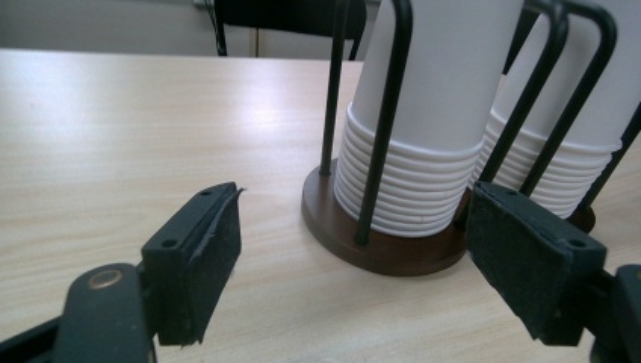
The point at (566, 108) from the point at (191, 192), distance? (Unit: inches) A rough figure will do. About 8 in, straight-line.
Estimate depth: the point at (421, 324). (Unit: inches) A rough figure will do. 6 in.
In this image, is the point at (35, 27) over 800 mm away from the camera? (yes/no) yes
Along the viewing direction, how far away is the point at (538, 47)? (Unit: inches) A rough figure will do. Estimated at 7 in.
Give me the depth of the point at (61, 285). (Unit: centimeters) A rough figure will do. I'd estimate 14 cm.
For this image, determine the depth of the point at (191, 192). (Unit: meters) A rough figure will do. Roughly 0.21 m from the viewpoint.
